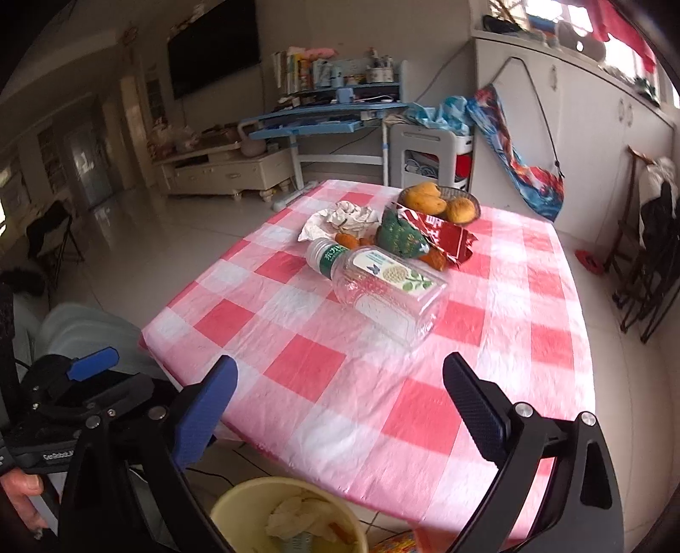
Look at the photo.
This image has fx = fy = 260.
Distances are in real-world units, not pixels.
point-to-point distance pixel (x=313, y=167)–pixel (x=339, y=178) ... 8 in
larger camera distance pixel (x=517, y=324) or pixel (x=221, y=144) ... pixel (x=221, y=144)
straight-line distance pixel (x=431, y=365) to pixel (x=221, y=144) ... 74 in
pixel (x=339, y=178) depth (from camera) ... 64 in
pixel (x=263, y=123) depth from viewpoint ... 45 in
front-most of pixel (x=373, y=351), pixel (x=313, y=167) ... pixel (x=373, y=351)
